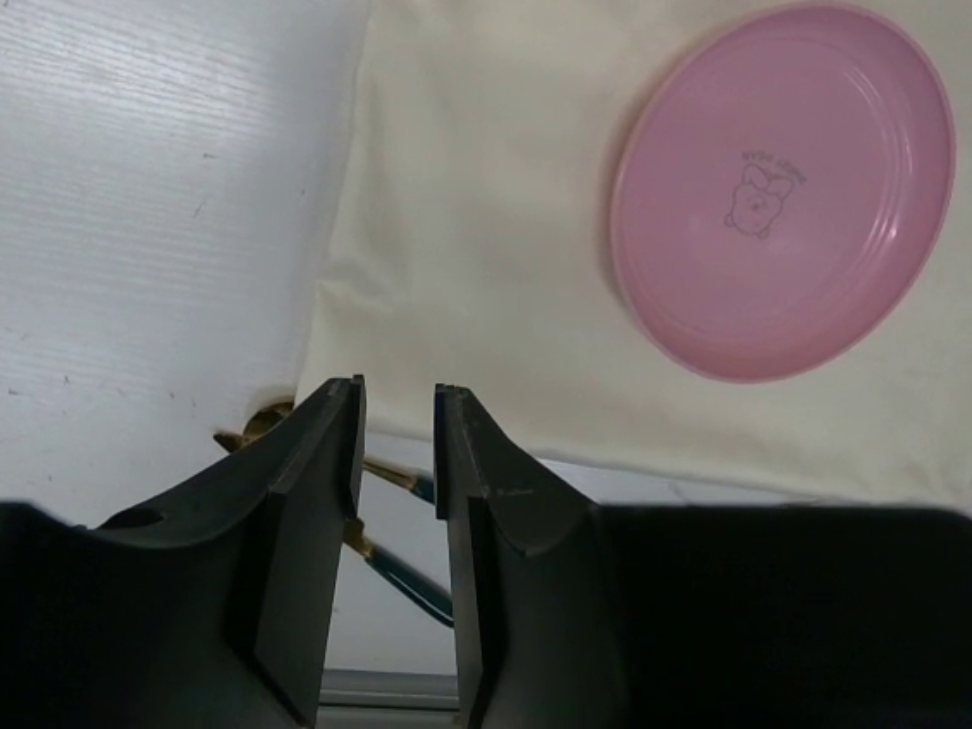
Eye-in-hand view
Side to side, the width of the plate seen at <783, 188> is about 20 centimeters.
